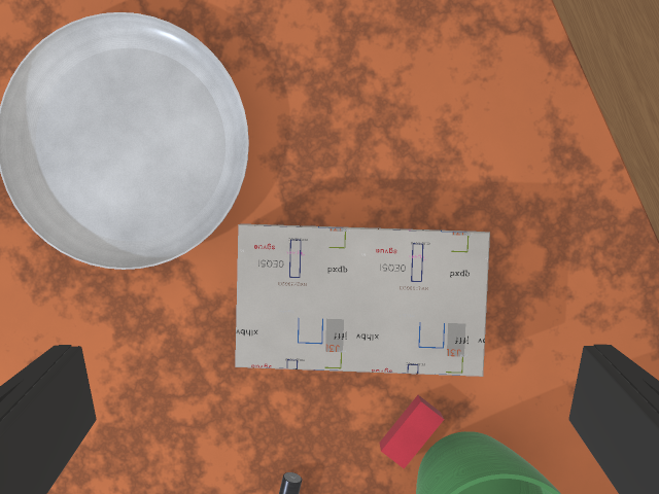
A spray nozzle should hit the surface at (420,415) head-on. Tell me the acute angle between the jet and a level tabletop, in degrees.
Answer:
Around 90 degrees.
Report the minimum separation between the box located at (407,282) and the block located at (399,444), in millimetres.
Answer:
Around 27 mm.
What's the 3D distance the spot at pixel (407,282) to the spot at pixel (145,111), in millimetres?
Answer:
Around 220 mm.
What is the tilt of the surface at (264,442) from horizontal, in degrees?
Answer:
Around 0 degrees.
